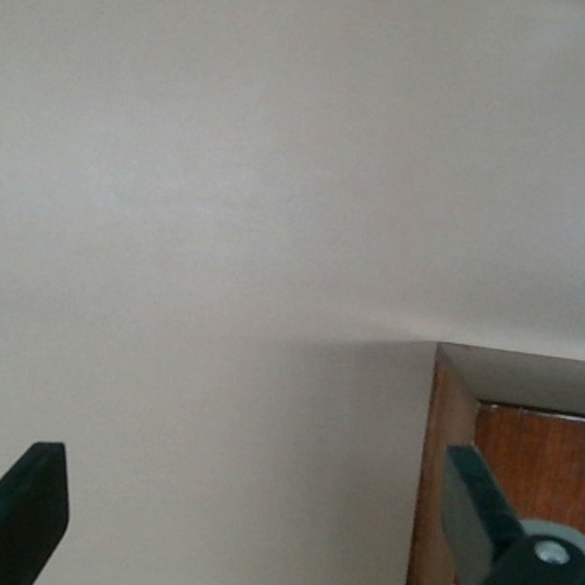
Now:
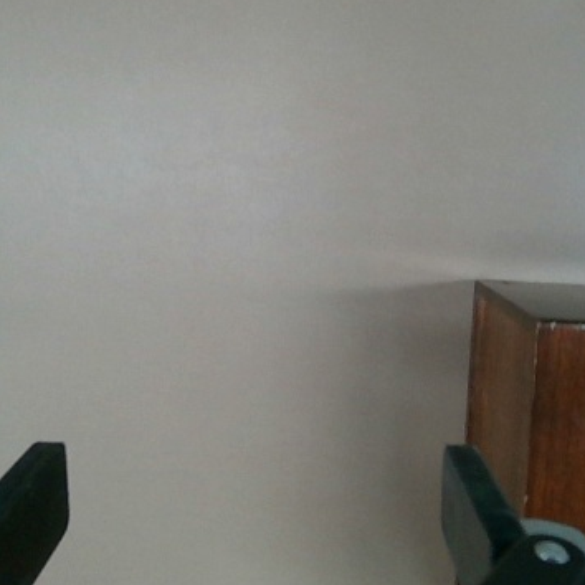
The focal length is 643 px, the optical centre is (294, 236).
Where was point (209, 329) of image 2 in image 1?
[165, 368]
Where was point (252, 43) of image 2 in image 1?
[232, 84]
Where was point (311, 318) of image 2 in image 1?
[269, 365]
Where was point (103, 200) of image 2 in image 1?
[70, 229]
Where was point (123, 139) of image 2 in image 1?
[95, 169]
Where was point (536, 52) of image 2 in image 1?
[516, 115]
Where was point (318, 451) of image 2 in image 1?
[265, 503]
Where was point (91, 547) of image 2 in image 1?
hidden
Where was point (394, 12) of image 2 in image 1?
[376, 64]
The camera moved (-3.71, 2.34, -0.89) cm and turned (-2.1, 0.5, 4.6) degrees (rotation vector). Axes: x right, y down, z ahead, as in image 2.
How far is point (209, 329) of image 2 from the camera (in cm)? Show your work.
Same point in image 1: (165, 368)
Lens distortion: small
Without the rotation = (165, 368) rotated by (2.1, -0.5, -4.6) degrees = (170, 354)
Disparity in x = 170 - 209 = -39 px
Pixels from centre = 170 - 294 = -124 px
Depth = (focal length * move right - pixels from centre * move ahead) / disparity = (643 * (-3.71) - (-124) * (-0.89)) / (-39) = (-2385.53 - 110.36) / (-39) = -2495.89 / (-39) = 64.0 cm
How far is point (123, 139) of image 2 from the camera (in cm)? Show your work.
Same point in image 1: (95, 169)
Lens distortion: small
Without the rotation = (95, 169) rotated by (2.1, -0.5, -4.6) degrees = (82, 161)
Disparity in x = 82 - 123 = -41 px
Pixels from centre = 82 - 294 = -212 px
Depth = (focal length * move right - pixels from centre * move ahead) / disparity = (643 * (-3.71) - (-212) * (-0.89)) / (-41) = (-2385.53 - 188.68) / (-41) = -2574.21 / (-41) = 62.8 cm
